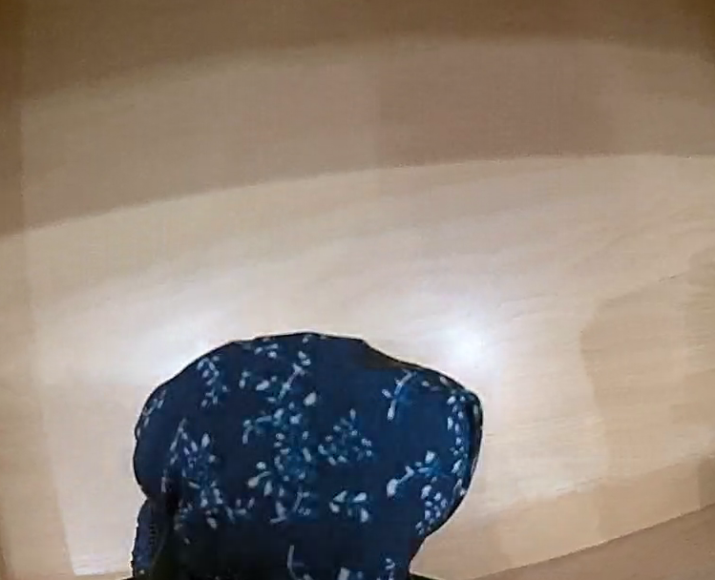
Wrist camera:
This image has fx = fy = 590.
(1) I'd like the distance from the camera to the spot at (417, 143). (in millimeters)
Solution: 220
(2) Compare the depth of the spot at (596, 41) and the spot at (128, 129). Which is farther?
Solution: spot at (596, 41)
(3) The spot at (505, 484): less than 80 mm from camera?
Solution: No
